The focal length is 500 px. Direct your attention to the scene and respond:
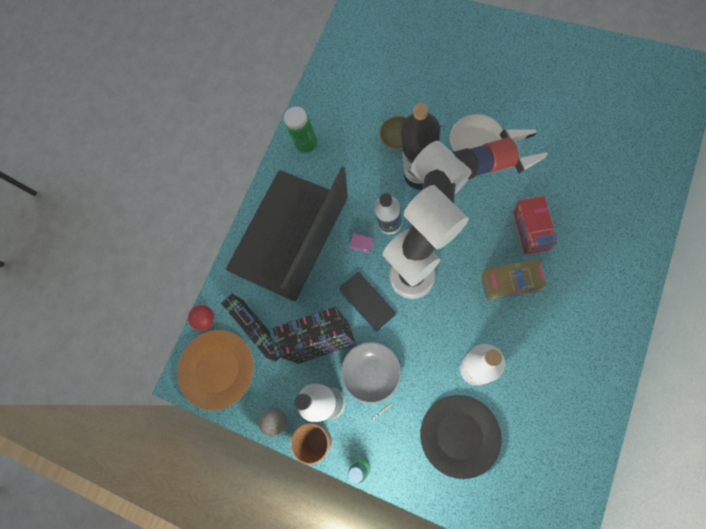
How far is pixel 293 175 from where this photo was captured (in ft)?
4.584

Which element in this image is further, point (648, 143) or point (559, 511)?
point (648, 143)

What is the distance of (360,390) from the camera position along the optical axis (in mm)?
1206

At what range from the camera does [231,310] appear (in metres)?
1.222

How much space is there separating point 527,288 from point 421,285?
0.246 metres

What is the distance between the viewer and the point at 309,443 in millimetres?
1194

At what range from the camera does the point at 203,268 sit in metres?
2.283

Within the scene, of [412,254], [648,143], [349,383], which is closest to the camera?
[412,254]

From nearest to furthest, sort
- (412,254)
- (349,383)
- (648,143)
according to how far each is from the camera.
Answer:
1. (412,254)
2. (349,383)
3. (648,143)

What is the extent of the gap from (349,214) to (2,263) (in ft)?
6.532

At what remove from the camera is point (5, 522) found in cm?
208.7

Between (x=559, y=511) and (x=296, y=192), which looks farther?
(x=296, y=192)

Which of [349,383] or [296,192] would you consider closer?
[349,383]

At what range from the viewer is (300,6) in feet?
8.573

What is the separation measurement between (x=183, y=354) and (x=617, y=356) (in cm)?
105.4

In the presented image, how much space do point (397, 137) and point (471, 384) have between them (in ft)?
2.238

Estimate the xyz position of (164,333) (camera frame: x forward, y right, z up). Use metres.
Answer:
(2.222, -0.835, -0.307)

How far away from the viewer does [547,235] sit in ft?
3.885

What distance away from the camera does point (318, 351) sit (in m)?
1.164

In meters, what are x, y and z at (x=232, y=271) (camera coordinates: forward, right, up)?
(1.329, -0.319, -0.020)

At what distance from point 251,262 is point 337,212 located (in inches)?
10.47

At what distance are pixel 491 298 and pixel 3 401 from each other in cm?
221.2

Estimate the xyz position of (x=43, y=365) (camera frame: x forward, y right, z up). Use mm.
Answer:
(2255, -1391, -454)
